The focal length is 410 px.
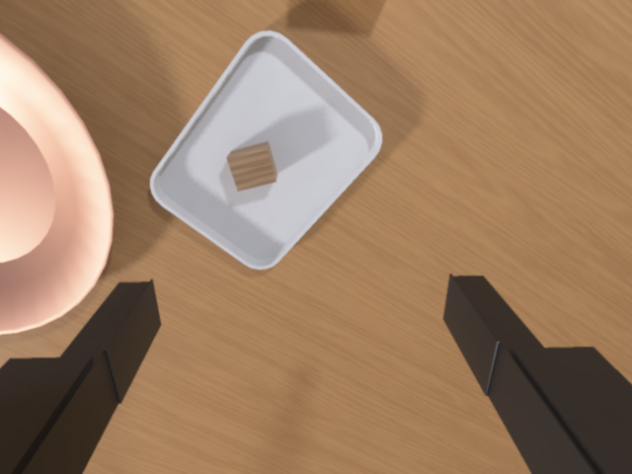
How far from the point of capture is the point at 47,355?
310 millimetres

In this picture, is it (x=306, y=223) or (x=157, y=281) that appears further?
(x=157, y=281)

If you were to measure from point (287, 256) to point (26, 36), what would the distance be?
198 mm

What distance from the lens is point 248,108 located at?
0.238 m

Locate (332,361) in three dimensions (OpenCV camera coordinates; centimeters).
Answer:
(1.3, 9.9, 32.2)

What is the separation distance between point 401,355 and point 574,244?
0.481 ft

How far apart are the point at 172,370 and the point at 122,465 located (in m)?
0.125

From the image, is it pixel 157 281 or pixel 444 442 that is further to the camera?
pixel 444 442

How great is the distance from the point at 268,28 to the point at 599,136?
211 millimetres

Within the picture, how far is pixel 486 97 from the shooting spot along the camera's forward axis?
0.799 ft

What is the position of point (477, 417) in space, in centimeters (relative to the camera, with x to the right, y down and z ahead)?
(13.8, 15.4, 35.2)

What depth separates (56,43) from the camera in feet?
0.730

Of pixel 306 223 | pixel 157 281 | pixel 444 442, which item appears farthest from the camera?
pixel 444 442

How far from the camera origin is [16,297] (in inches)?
10.69

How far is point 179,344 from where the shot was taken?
310 millimetres

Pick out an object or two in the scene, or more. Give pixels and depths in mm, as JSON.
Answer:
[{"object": "block", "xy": [252, 166], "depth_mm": 234}, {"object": "tray", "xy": [297, 137], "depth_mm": 246}]

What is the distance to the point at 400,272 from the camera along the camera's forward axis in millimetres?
291

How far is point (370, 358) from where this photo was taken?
322 mm
